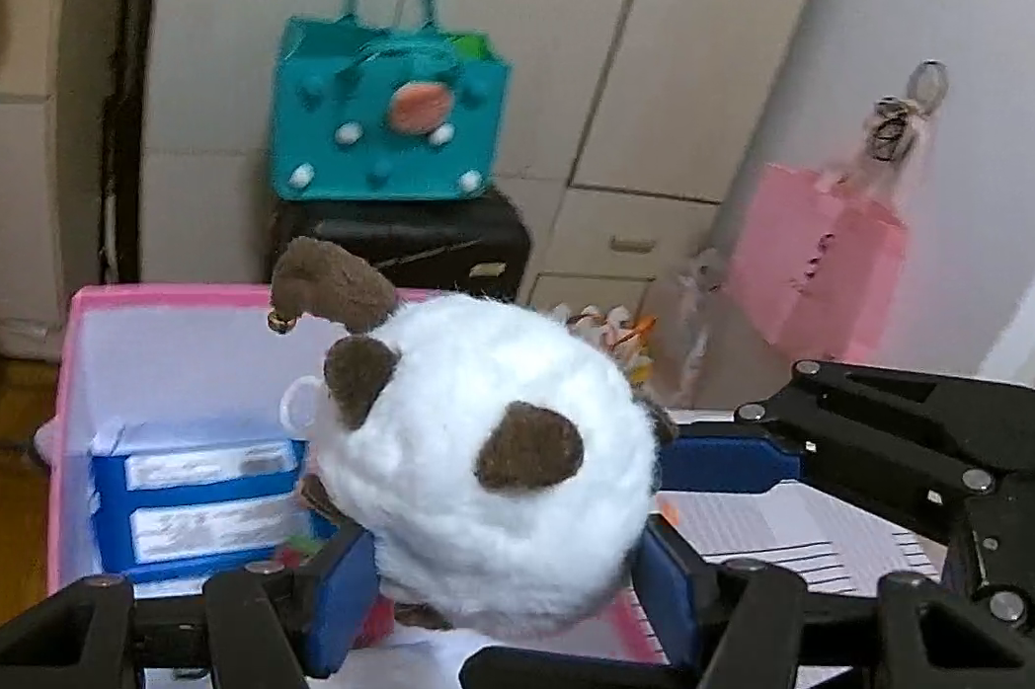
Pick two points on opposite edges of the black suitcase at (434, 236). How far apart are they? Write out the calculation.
True size ≈ 36.1 cm
Edge pixels: (273, 218), (532, 247)
Size in pixels = √((532 − 273)² + (247 − 218)²) = 261 px
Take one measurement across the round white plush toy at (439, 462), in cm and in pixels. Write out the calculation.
True size ≈ 6.4 cm
Edge pixels: (395, 599), (492, 302)
Size in pixels = √((492 − 395)² + (599 − 302)²) = 312 px
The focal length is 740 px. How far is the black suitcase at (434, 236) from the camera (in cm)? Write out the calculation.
Depth = focal length × true size / size in pixels = 740 × 36.1 / 261 = 102.4 cm
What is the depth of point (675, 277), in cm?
141.4
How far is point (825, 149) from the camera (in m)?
1.141
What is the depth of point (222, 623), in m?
0.086
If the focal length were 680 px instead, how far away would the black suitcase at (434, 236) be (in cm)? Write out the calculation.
Depth = focal length × true size / size in pixels = 680 × 36.1 / 261 = 94.1 cm
